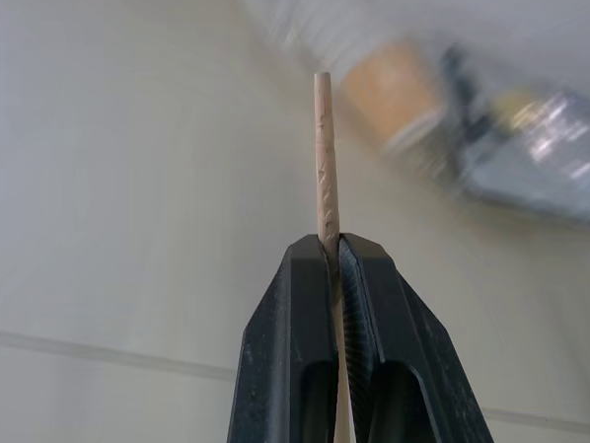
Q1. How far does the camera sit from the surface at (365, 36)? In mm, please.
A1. 298 millimeters

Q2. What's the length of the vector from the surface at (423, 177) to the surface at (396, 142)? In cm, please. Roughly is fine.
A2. 4 centimeters

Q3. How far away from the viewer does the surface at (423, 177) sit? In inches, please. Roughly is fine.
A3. 12 inches

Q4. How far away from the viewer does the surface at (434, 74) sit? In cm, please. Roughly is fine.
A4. 31 centimeters

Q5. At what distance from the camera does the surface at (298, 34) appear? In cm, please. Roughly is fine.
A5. 31 centimeters

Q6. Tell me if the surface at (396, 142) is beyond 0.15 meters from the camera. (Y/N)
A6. Y

